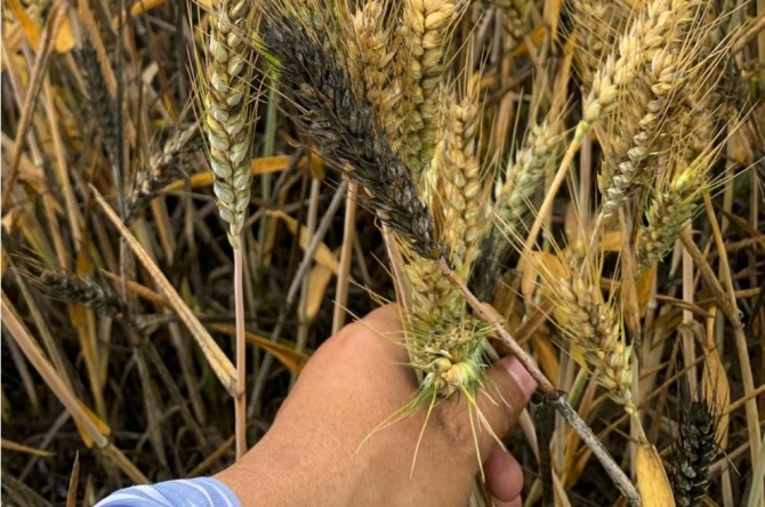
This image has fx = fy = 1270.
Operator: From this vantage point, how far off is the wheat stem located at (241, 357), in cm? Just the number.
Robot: 44.6
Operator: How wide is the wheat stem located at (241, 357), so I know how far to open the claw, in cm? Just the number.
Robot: 0.3
